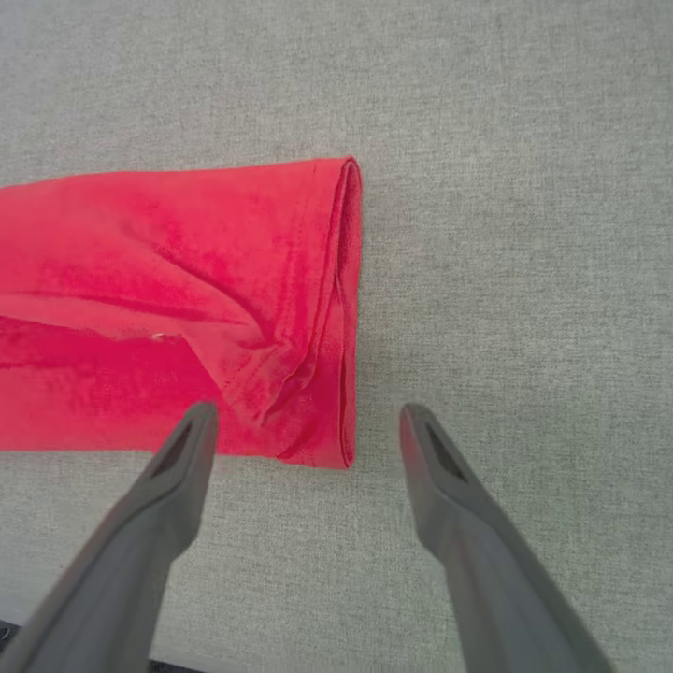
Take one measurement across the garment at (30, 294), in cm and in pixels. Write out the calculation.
Actual span: about 12.0 cm
Edges: (29, 448), (32, 184)
Apparent span = sqrt((32 - 29)^2 + (448 - 184)^2) = 264 px
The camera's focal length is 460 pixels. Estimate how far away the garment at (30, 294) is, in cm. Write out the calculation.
Distance = focal length * actual span / apparent span = 460 * 12.0 / 264 = 20.9 cm
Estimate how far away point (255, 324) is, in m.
0.171
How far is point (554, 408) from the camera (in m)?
0.164
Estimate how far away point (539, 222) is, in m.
0.174
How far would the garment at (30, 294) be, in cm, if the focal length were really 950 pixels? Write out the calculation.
Distance = focal length * actual span / apparent span = 950 * 12.0 / 264 = 43.2 cm
